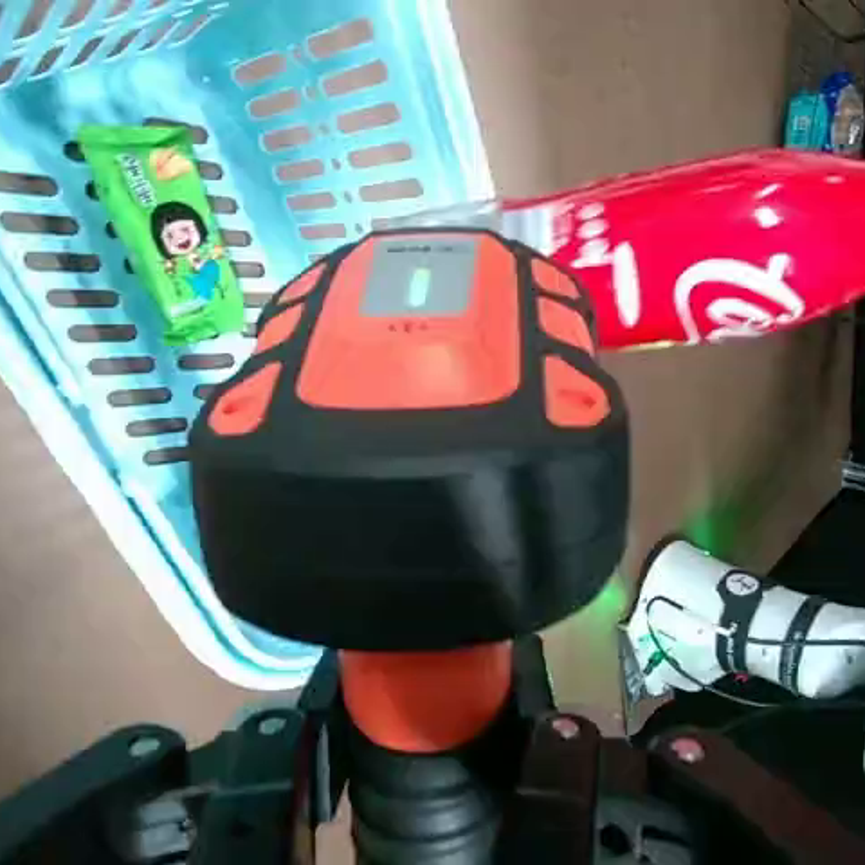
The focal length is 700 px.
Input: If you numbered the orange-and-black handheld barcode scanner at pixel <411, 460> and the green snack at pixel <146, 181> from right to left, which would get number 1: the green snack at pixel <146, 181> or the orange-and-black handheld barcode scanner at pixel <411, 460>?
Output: The orange-and-black handheld barcode scanner.
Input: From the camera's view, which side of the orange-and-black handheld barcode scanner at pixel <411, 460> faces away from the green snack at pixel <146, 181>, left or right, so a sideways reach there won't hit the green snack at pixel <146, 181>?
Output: Right.
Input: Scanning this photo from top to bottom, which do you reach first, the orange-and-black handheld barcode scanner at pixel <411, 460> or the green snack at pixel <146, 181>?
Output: The green snack.
